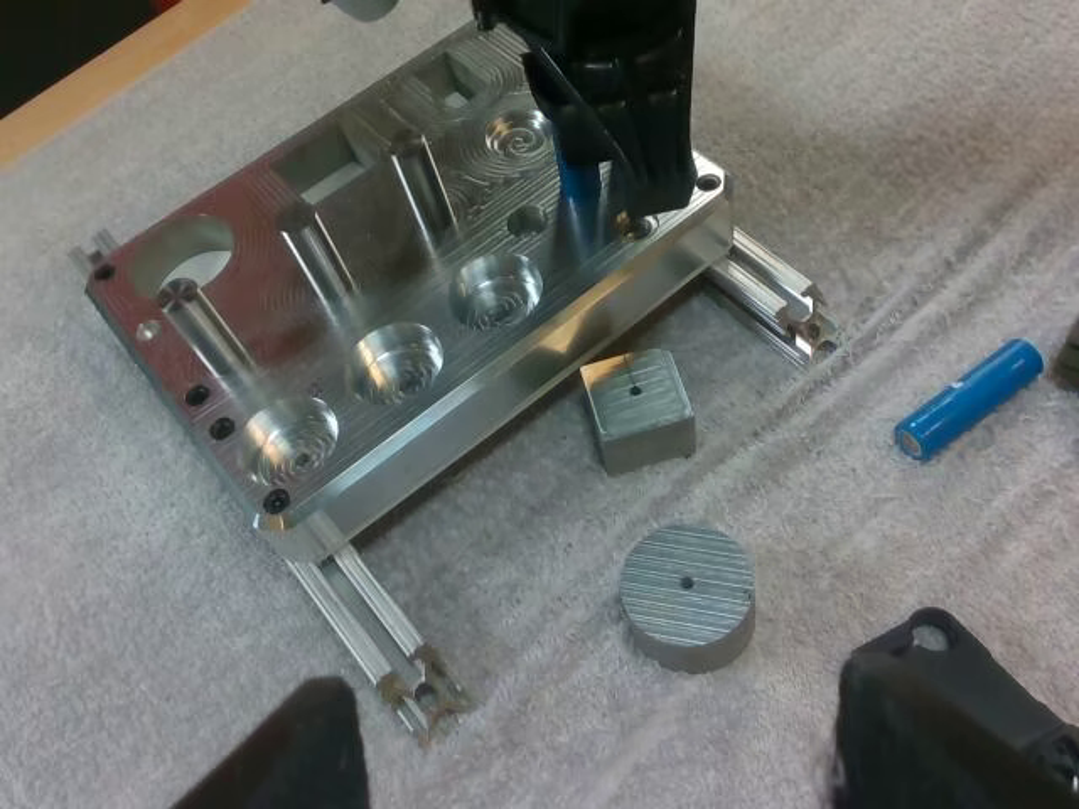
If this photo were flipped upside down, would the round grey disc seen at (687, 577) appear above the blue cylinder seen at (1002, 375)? yes
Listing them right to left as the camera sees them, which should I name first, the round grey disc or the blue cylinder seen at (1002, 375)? the blue cylinder
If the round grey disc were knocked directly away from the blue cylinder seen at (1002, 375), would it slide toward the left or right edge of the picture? left
